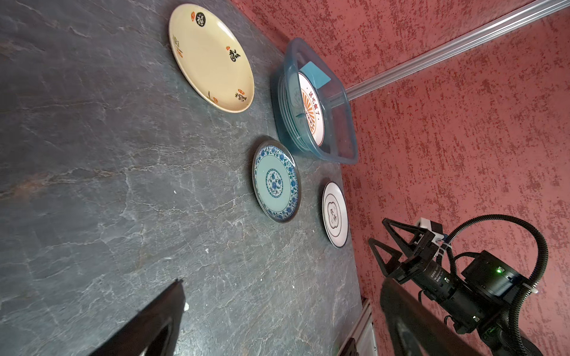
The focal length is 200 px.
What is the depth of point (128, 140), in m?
0.209
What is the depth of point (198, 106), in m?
0.288
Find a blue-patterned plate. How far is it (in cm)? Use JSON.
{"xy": [274, 169], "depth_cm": 40.3}
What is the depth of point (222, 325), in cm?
25.6
